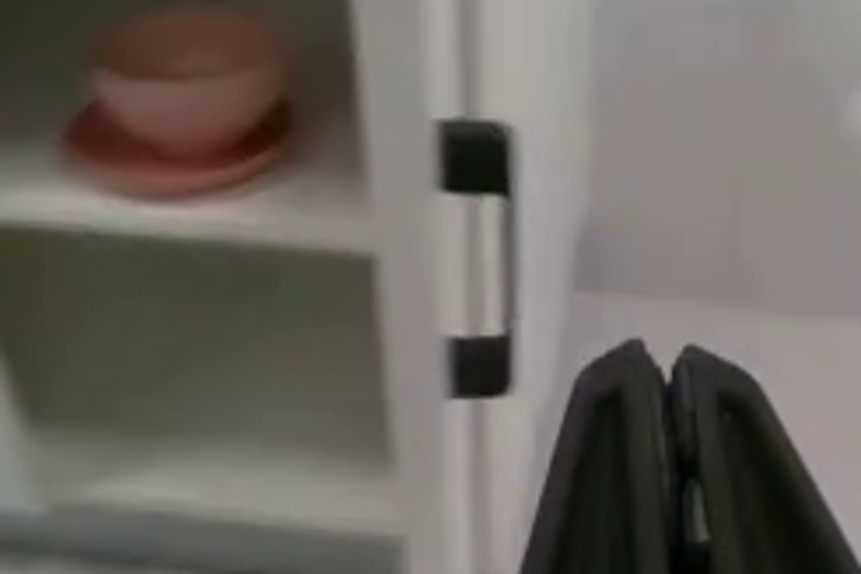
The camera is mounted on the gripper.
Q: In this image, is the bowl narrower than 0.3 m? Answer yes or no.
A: Yes
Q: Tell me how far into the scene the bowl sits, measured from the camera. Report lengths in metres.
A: The camera is 0.823 m from the bowl.
